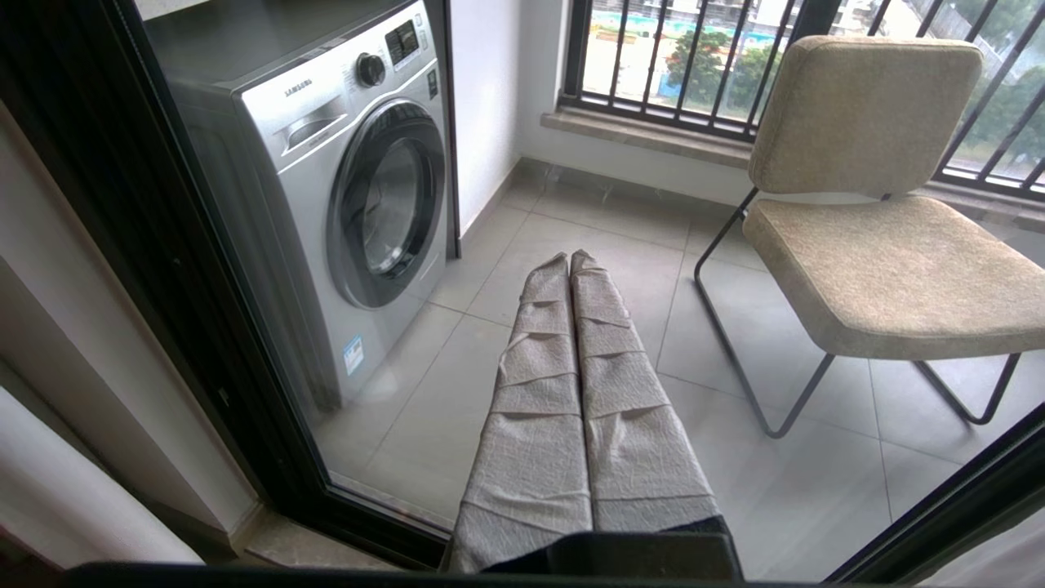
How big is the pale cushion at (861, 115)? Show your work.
Real size ≈ 51.1 cm
Endpoints: (764, 113), (958, 118)
Apparent size = √((958 - 764)² + (118 - 113)²) = 194 px
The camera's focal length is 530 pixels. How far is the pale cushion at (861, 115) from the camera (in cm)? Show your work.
Depth = focal length · real size / apparent size = 530 · 51.1 / 194 = 139.6 cm
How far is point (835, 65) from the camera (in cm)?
123.8
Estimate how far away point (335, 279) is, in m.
1.06
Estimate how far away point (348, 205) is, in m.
1.03
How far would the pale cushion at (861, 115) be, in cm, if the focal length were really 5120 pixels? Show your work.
Depth = focal length · real size / apparent size = 5120 · 51.1 / 194 = 1348.6 cm
